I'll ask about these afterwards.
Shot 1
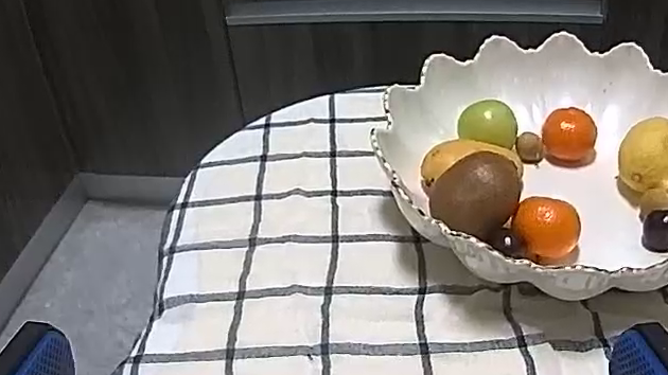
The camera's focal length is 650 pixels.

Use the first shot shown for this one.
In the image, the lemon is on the right.
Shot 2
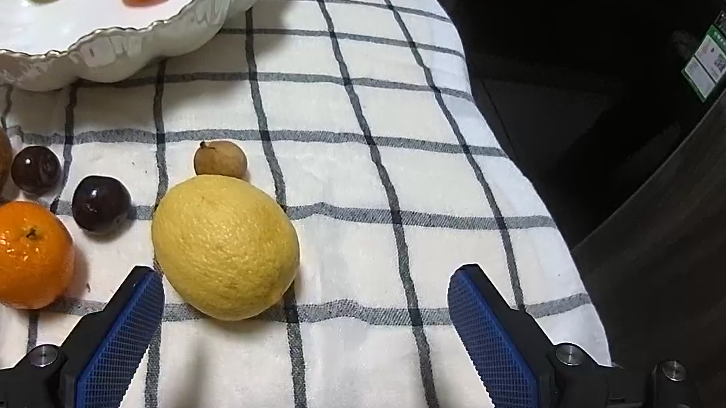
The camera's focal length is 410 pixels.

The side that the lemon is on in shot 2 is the left.
